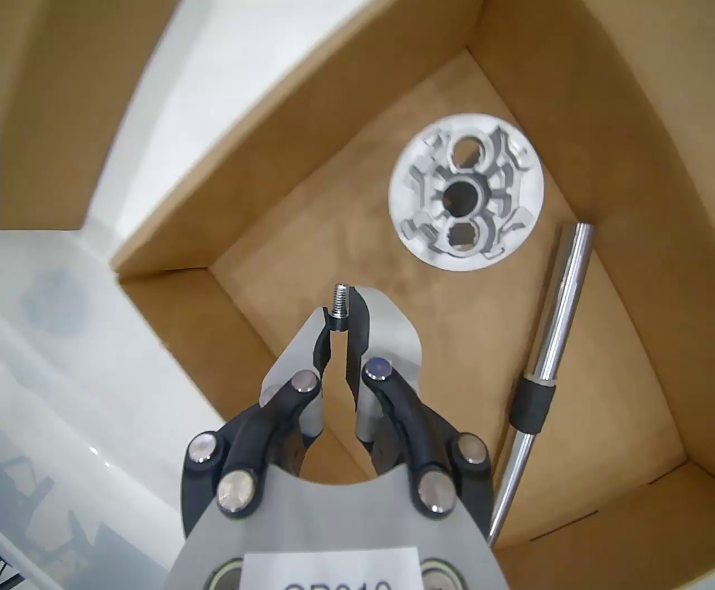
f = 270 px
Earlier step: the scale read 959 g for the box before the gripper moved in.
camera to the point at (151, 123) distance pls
~17.6 centimetres
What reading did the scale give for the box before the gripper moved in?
The scale read 959 g.
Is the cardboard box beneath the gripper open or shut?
The cardboard box is open at the top.
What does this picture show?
A two-jawed gripper holds a small threaded part above an open cardboard box containing a round metal piece with holes and a shiny rod with a black band.
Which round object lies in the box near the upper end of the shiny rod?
A silvery metal disc with several holes in it lies near the upper end of the rod.
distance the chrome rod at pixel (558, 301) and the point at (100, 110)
~29.7 centimetres
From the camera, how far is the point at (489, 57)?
~12.4 centimetres
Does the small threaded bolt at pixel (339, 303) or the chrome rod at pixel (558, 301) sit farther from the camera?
the chrome rod
